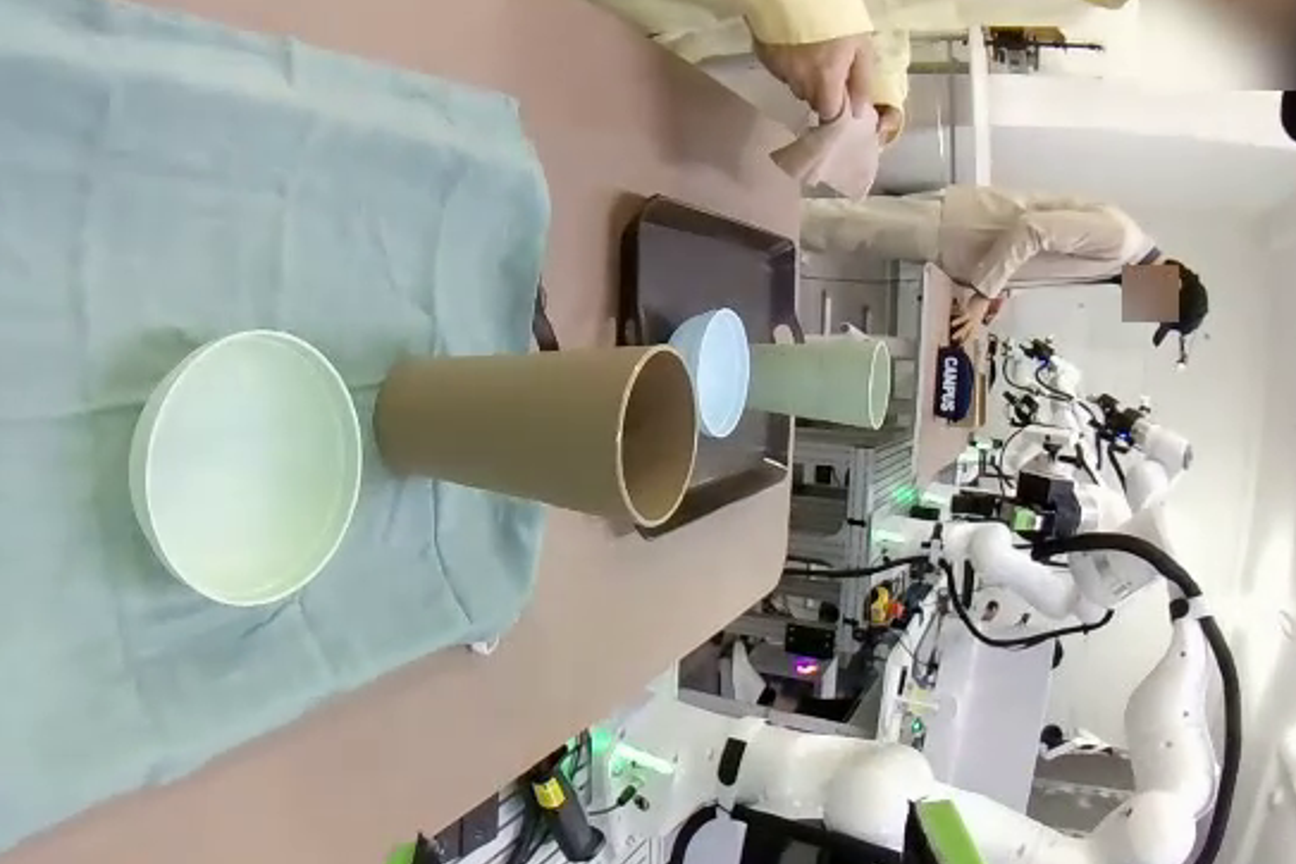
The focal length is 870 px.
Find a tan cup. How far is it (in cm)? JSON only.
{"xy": [588, 430], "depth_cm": 38.1}
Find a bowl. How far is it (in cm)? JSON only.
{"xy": [244, 449], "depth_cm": 37.1}
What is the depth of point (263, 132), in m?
0.356
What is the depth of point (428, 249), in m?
0.466
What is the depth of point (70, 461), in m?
0.303
